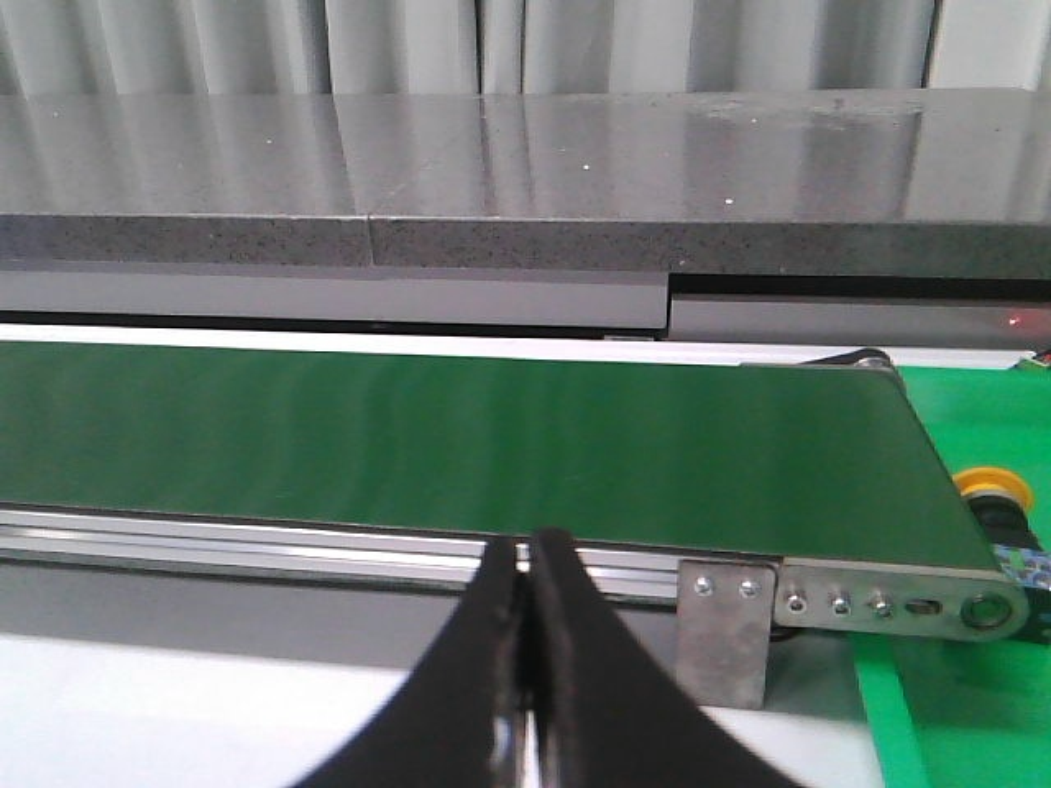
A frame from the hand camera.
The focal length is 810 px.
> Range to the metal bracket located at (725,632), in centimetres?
Looks like 29.9cm.
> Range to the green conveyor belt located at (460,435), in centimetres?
Looks like 36.7cm.
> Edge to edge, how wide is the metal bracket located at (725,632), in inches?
It's about 1.3in across.
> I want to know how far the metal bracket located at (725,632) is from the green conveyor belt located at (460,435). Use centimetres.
It's about 14.0cm.
